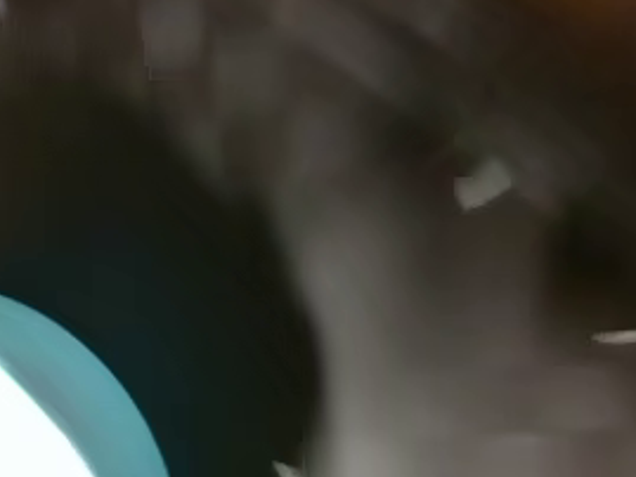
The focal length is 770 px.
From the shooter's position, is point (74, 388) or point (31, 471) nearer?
point (74, 388)

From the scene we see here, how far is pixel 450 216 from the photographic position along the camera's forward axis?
0.456 feet

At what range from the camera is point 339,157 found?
140mm

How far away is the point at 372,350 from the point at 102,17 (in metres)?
0.079

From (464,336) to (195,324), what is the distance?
49 millimetres

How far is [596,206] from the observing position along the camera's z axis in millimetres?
136

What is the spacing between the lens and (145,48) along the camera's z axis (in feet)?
0.466

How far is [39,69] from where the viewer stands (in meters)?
0.145

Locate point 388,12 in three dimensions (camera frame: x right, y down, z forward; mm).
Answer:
(11, -37, 134)

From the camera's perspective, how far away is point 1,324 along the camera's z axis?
129mm

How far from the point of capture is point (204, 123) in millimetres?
142

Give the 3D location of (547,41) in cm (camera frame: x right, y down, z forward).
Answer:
(3.5, -3.1, 13.7)

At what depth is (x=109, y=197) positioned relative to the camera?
14.6 centimetres

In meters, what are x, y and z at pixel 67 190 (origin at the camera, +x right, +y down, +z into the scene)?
(-0.050, -0.010, 0.147)

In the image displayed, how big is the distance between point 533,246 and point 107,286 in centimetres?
7.7

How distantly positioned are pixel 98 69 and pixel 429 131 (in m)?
0.061

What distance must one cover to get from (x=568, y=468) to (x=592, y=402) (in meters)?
0.012

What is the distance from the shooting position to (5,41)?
0.145 metres
